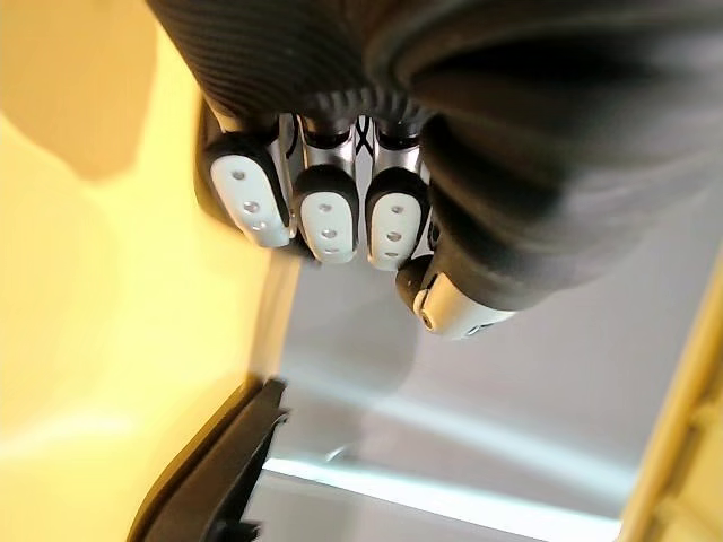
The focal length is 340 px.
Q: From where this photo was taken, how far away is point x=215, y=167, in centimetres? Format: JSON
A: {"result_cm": 9.5}
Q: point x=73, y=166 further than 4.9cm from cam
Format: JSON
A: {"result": true}
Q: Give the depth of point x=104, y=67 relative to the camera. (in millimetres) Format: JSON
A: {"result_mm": 117}
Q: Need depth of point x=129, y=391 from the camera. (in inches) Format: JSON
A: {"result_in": 6.8}
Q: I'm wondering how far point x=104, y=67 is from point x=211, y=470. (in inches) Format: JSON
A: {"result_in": 9.2}
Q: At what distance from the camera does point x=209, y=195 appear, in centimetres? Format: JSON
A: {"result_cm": 20.5}
